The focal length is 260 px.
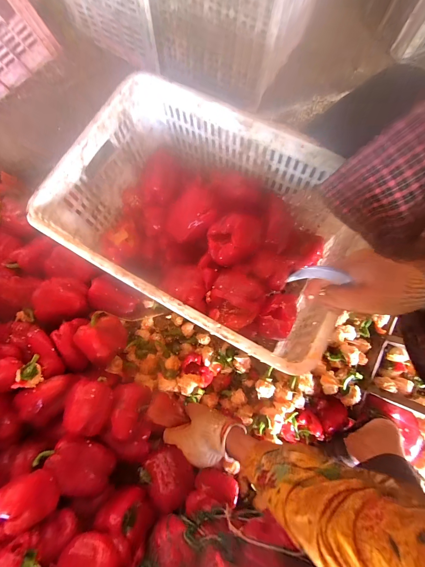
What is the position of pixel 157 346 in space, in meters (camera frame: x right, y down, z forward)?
(-0.135, 0.154, 0.632)

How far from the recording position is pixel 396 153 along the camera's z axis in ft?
1.00

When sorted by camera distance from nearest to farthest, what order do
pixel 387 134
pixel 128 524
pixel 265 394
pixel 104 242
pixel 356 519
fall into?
pixel 356 519 → pixel 387 134 → pixel 128 524 → pixel 265 394 → pixel 104 242

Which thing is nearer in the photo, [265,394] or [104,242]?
[265,394]

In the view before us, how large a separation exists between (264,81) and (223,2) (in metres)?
0.18

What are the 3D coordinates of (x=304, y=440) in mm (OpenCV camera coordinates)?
(200, 341, 563)

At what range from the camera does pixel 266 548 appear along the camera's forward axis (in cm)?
33.0

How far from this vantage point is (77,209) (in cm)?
51.7

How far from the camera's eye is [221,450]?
17.09 inches

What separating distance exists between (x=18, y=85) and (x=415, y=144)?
1024mm

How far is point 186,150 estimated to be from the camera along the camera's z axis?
2.076 feet

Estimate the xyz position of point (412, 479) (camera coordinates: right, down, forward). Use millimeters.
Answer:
(317, 311, 411)

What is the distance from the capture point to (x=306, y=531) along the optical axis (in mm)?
261

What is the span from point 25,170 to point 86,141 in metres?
0.42

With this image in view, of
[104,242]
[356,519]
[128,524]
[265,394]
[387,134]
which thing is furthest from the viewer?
[104,242]

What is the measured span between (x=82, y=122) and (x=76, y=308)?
0.56 metres

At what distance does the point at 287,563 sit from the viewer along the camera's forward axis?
1.020 feet

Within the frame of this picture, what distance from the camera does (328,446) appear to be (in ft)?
1.78

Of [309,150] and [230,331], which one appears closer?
[230,331]

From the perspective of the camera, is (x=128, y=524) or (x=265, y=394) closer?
(x=128, y=524)

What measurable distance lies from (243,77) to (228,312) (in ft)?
2.07

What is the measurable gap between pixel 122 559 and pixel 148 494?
92 millimetres

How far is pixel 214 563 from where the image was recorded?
12.66 inches
